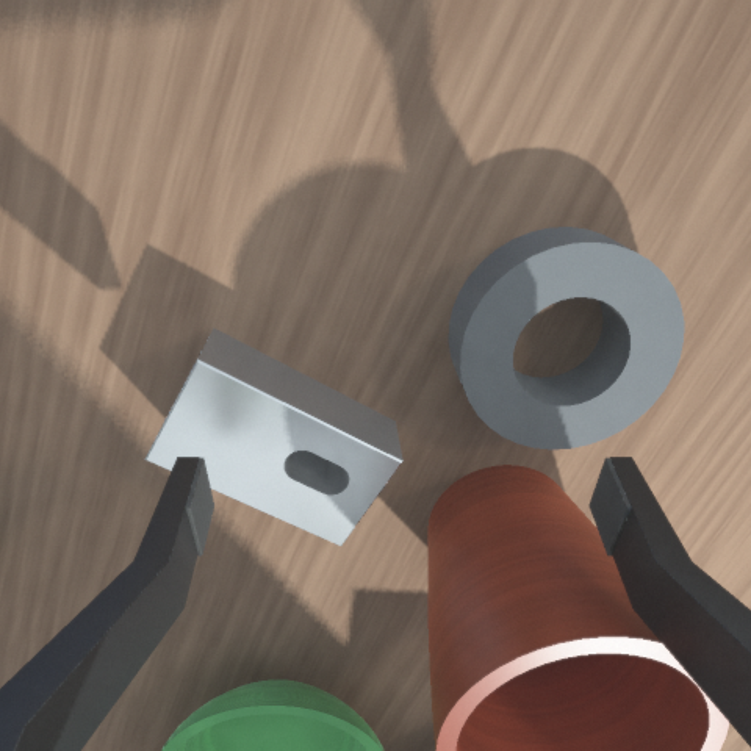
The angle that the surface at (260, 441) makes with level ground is 0°.
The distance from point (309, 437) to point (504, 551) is 6 centimeters.
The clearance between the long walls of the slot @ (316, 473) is 1 centimeter.
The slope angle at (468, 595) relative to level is 84°.
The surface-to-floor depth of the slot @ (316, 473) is 2 centimeters.
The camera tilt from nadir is 25°.
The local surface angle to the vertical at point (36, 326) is 90°.
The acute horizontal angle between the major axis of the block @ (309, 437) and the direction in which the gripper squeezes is 31°.
